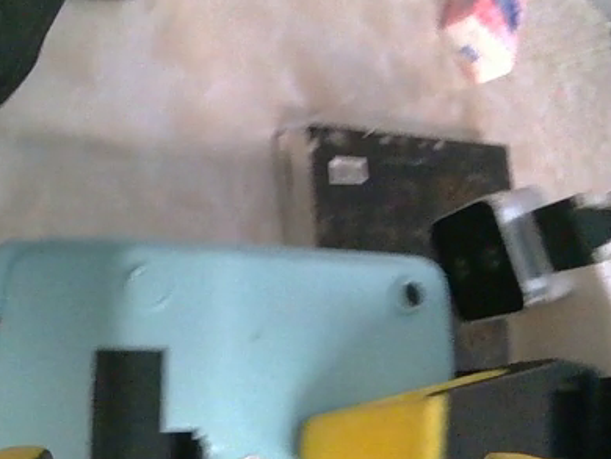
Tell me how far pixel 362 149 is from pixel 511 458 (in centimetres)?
22.2

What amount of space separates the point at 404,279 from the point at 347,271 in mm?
23

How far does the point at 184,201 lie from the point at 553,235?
13.2 centimetres

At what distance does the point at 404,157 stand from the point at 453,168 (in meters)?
0.050

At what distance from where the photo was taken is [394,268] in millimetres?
196

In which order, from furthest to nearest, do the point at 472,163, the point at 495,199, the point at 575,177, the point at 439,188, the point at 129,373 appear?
the point at 575,177 > the point at 472,163 > the point at 439,188 > the point at 495,199 > the point at 129,373

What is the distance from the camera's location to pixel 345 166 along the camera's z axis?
0.940ft

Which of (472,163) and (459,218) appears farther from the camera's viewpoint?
(472,163)

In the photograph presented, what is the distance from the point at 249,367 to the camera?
0.164m

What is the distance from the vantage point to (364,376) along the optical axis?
0.184 meters

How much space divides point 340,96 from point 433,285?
0.487 feet

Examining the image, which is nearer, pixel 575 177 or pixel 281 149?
pixel 281 149

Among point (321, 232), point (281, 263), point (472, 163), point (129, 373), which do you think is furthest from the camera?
point (472, 163)

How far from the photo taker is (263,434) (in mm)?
163

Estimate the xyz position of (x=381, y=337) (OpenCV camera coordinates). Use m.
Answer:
(0.023, 0.033, 0.189)

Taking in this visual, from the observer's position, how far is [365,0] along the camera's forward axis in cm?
35.1

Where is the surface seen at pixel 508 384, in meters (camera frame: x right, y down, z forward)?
(0.054, 0.041, 0.166)

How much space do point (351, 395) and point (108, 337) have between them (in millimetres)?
73

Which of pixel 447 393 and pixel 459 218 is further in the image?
pixel 459 218

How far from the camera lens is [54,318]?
15.8 centimetres

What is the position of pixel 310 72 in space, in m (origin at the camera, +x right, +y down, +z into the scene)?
(0.002, -0.076, 0.306)

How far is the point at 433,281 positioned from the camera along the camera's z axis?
20.3 centimetres

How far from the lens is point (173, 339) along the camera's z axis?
0.154 metres
